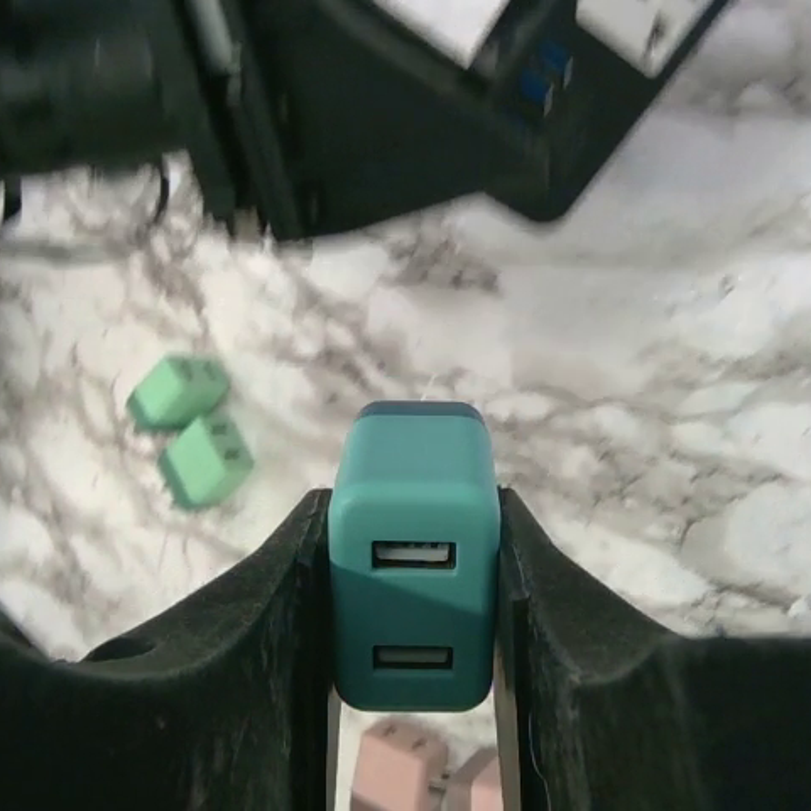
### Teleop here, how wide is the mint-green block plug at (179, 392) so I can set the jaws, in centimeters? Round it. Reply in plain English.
To grasp the mint-green block plug at (179, 392), the gripper must open about 4 centimetres.

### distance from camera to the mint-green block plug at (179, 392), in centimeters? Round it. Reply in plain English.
The z-distance from the camera to the mint-green block plug at (179, 392) is 42 centimetres.

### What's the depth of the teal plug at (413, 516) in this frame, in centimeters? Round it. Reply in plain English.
Looking through the camera, the teal plug at (413, 516) is about 11 centimetres away.

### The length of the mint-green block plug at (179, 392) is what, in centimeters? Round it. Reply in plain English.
The overall length of the mint-green block plug at (179, 392) works out to 6 centimetres.

